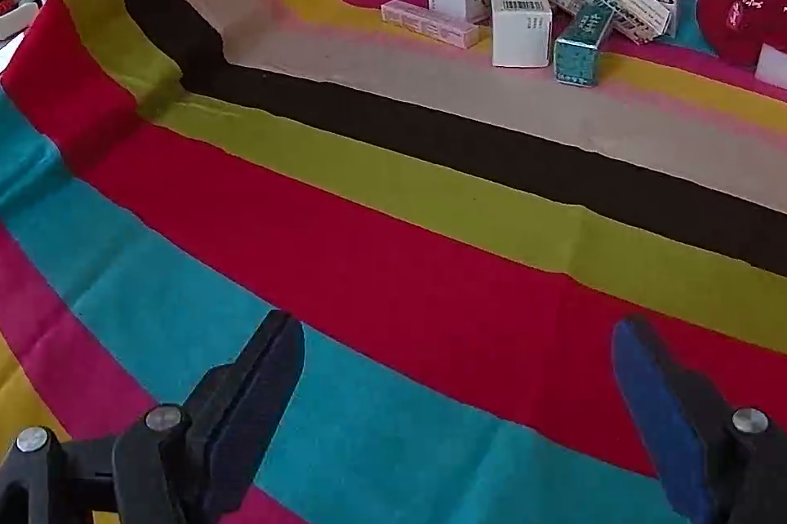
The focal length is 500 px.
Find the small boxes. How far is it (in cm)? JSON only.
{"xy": [521, 4], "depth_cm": 32.4}
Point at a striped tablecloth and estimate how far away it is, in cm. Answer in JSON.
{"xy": [451, 253], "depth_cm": 21.8}
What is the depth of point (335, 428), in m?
0.16
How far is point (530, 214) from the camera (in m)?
0.23
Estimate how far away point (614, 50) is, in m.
0.36
